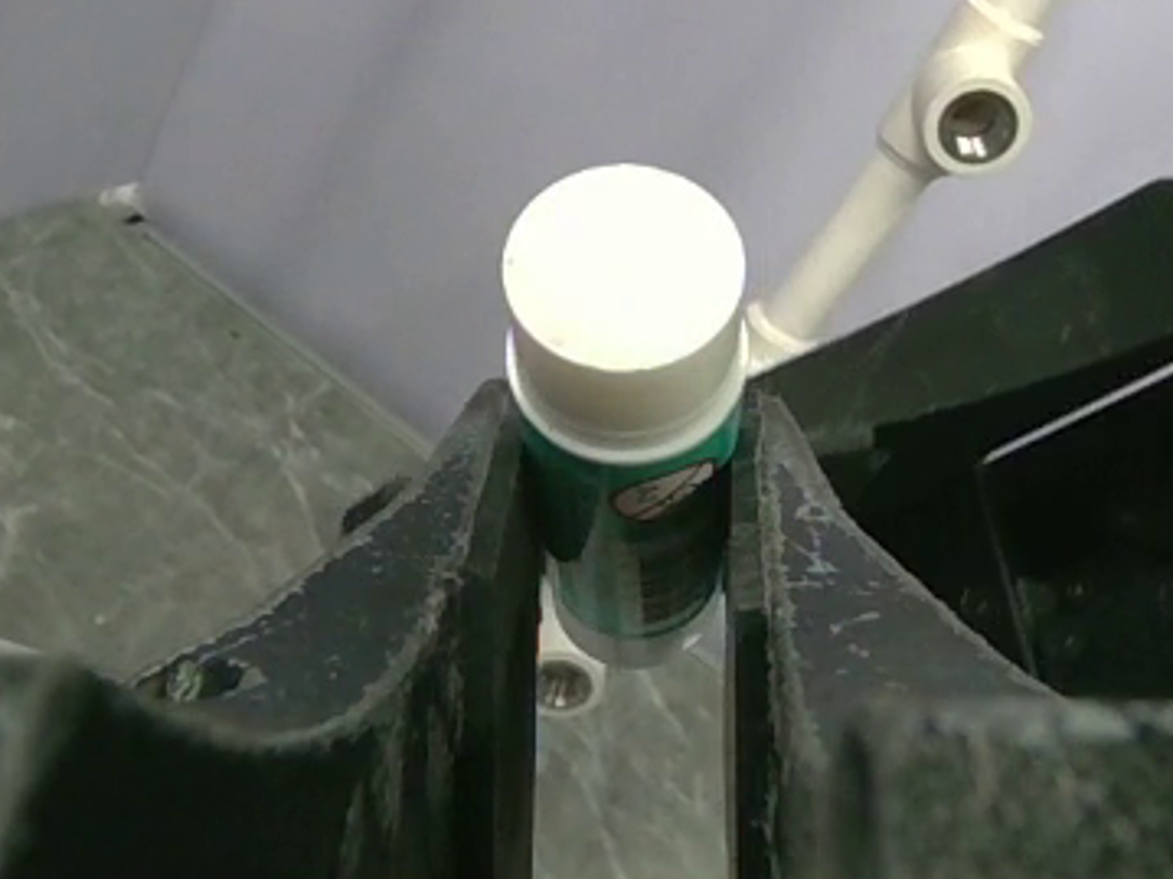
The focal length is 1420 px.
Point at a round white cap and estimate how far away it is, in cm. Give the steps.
Position in the image: (622, 256)
Endpoints: (624, 165), (624, 449)
Span in the image = 449 - 165 = 284 px
Actual span ≈ 2.3 cm
Distance from the camera = focal length · actual span / span in the image = 1420 · 2.3 / 284 = 11.5 cm
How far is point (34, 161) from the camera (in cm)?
90.5
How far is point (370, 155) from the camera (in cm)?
96.2
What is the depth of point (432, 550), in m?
0.098
